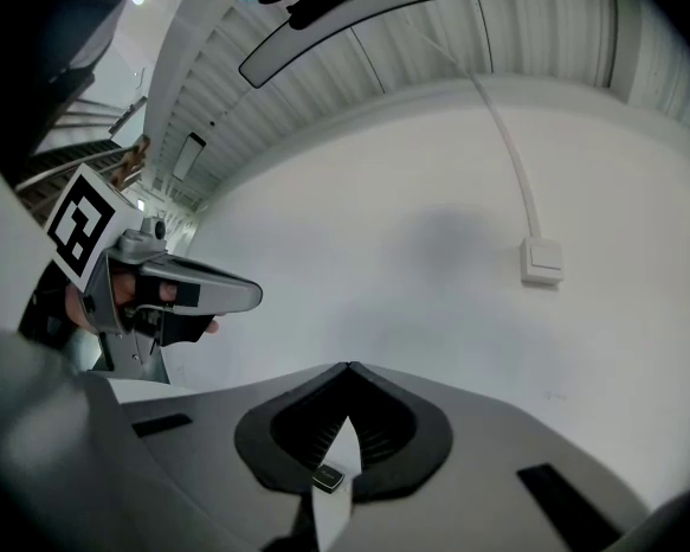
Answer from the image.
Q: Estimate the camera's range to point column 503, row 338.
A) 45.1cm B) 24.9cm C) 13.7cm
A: B
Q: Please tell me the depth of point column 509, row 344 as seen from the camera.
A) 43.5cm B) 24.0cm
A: B
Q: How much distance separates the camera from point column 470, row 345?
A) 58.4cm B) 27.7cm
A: B
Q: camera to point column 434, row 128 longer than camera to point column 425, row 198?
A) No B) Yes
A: B
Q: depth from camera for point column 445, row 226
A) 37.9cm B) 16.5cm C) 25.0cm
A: A
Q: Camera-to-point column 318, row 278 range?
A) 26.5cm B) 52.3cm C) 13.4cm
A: B
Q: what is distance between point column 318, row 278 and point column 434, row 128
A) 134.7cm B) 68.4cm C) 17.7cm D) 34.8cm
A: B
